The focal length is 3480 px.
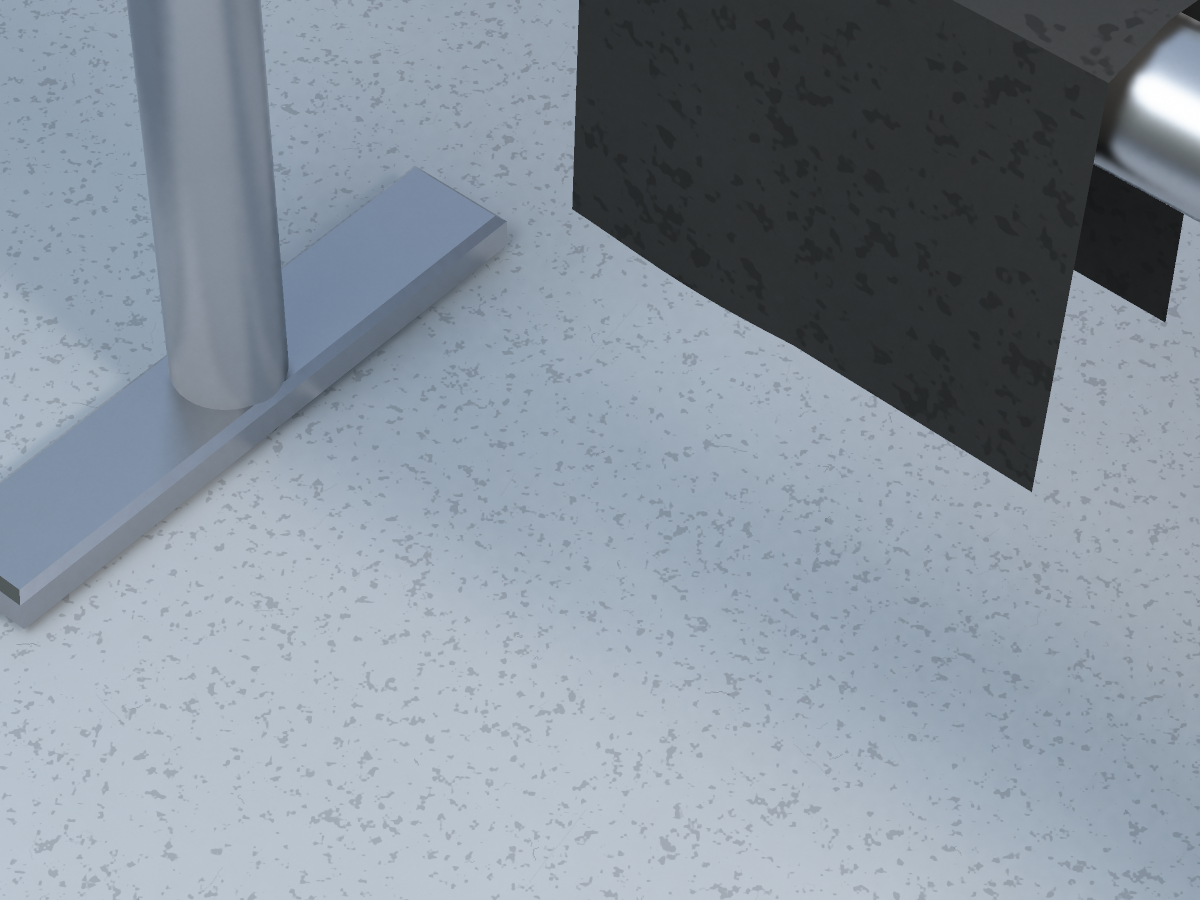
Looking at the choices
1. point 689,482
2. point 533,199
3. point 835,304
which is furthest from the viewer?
point 533,199

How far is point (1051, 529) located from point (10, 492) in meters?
0.234

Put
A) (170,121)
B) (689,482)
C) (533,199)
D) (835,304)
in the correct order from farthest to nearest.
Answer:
(533,199)
(689,482)
(170,121)
(835,304)

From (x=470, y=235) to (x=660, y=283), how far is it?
4.7cm

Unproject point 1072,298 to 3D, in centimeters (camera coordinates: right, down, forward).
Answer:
(11.4, -3.6, 83.9)

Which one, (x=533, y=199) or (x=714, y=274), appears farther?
(x=533, y=199)

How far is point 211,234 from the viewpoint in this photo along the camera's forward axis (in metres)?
0.753

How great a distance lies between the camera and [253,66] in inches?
28.62

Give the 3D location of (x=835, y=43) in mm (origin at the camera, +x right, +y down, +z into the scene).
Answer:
(38, -66, 567)

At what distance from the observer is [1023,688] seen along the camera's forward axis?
0.757 m

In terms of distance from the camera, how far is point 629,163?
0.621 m

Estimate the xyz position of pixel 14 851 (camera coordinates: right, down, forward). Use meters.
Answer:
(-0.122, 0.084, 0.725)

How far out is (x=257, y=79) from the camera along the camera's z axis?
2.399 ft

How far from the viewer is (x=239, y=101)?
729 mm

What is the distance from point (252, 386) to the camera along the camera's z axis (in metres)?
0.791

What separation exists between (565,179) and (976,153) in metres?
0.314

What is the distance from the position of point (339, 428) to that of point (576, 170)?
0.188 metres

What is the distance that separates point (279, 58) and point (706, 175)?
308 mm

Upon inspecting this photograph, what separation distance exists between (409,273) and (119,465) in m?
0.088

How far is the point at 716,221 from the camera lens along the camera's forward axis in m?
0.613

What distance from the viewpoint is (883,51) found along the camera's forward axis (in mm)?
561

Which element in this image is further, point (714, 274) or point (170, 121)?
point (170, 121)
